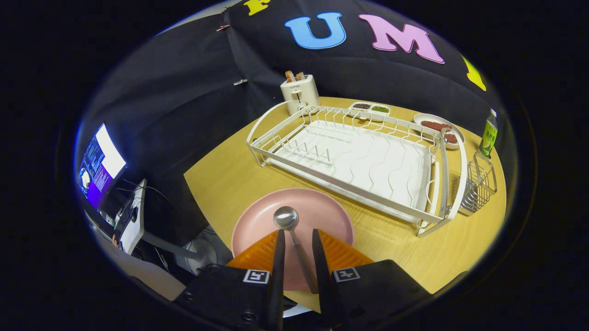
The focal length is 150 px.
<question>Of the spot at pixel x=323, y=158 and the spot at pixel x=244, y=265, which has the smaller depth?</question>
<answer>the spot at pixel x=244, y=265</answer>
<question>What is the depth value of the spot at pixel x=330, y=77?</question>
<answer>about 612 mm</answer>
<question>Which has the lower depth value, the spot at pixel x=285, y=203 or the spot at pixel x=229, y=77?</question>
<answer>the spot at pixel x=285, y=203</answer>
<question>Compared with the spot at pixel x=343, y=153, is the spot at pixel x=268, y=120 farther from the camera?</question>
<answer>yes</answer>
